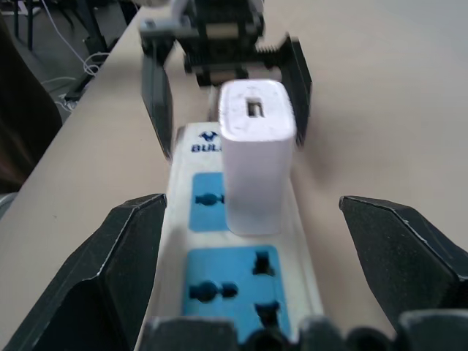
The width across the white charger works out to 2.2 centimeters.
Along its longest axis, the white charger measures 5.9 centimeters.
